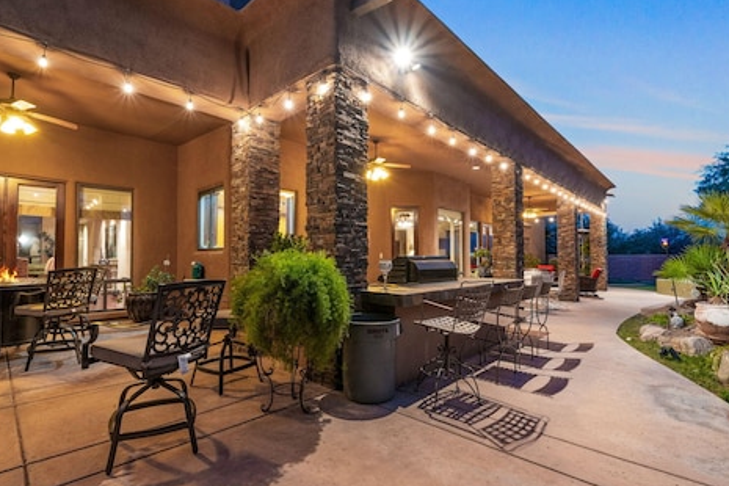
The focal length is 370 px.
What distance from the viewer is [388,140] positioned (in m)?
7.52

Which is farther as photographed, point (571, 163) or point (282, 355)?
point (571, 163)

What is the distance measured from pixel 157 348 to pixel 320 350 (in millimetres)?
1078

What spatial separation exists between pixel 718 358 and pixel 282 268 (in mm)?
4884

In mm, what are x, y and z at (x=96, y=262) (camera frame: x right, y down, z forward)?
(-6408, 485, 8991)

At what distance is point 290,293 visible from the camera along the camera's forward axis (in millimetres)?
2752

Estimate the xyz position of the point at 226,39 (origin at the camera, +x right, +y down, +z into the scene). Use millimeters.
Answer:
(-1802, -2660, 4983)

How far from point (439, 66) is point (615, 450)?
511cm

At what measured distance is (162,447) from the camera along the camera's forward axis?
238cm

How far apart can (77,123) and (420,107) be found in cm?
618

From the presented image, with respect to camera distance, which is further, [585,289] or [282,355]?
[585,289]

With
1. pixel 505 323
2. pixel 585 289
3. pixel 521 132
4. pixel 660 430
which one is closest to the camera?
pixel 660 430

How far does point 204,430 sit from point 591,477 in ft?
8.26

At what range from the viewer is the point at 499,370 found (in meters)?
4.13

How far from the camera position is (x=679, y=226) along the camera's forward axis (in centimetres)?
576

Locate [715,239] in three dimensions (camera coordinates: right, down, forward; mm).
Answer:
(5767, -58, 5899)

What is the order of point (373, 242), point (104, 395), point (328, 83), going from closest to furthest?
point (104, 395) → point (328, 83) → point (373, 242)

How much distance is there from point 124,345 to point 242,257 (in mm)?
2942

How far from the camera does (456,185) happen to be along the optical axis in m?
11.3

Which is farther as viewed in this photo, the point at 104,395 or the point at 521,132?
the point at 521,132

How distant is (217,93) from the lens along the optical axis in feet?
16.0

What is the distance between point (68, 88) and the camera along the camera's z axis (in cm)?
535

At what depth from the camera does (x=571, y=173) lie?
1079 cm
